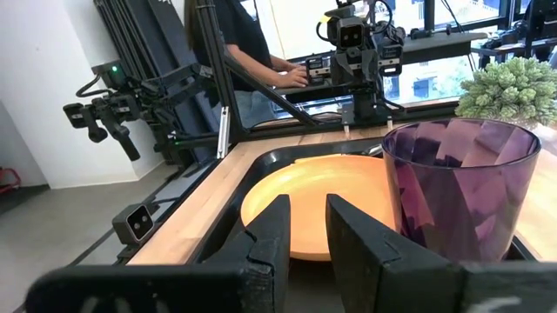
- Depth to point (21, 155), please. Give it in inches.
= 128.5
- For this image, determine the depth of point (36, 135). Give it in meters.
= 3.045
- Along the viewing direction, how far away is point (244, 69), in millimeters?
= 743
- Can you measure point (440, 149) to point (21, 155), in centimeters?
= 440.9
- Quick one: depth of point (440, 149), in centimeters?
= 22.4
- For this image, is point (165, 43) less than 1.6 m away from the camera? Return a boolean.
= false
